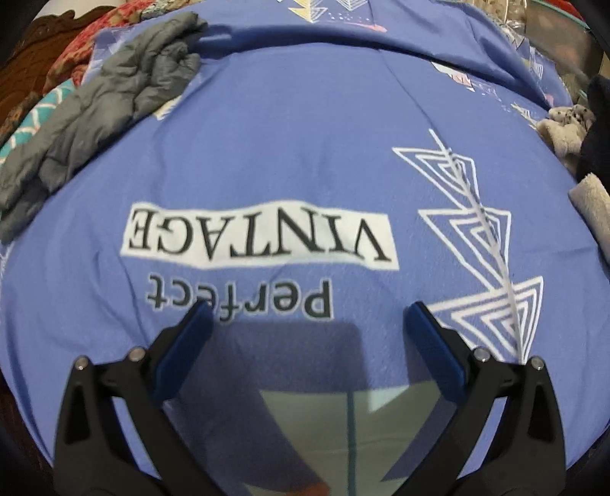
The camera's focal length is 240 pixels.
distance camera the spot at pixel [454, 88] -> Somewhere near 25.3 centimetres.
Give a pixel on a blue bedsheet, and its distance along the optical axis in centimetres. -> [286, 160], 15.4 centimetres
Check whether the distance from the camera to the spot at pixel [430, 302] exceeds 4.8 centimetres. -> Yes
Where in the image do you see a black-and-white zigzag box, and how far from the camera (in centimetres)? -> I can't answer that: there isn't a black-and-white zigzag box in the photo.
